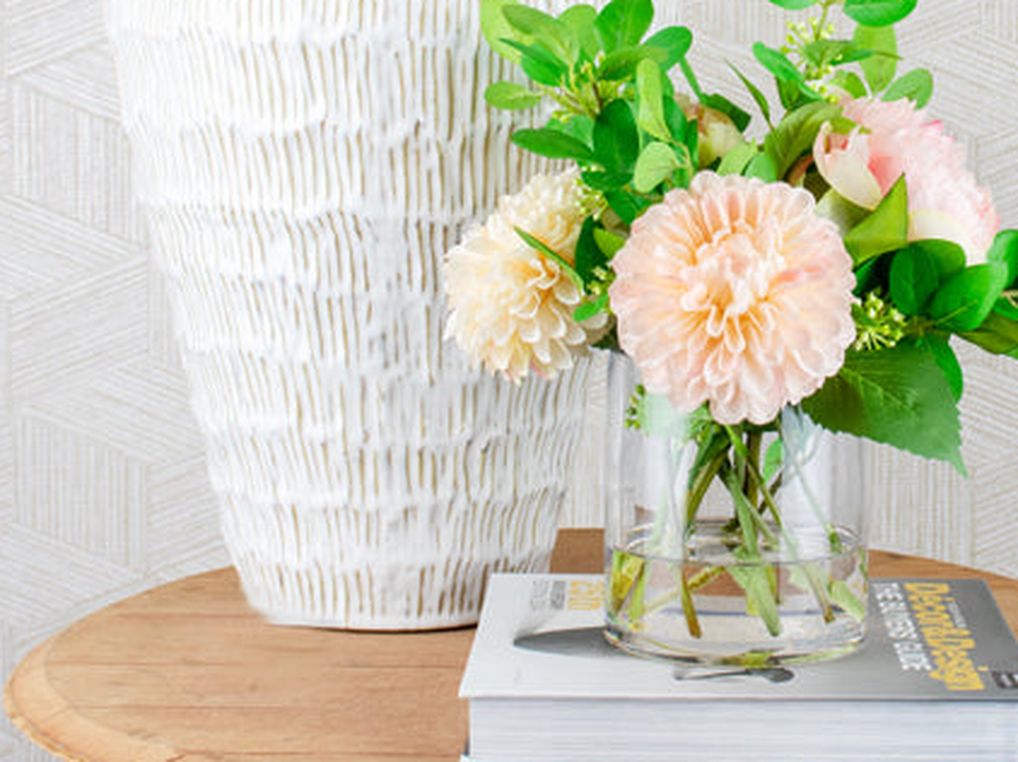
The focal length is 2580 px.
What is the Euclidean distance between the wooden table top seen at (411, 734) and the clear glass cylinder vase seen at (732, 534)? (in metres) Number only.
0.19
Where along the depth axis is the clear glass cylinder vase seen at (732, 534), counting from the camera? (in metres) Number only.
1.29
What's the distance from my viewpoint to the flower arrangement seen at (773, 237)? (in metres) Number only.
1.18
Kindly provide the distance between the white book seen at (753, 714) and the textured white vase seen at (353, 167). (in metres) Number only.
0.37
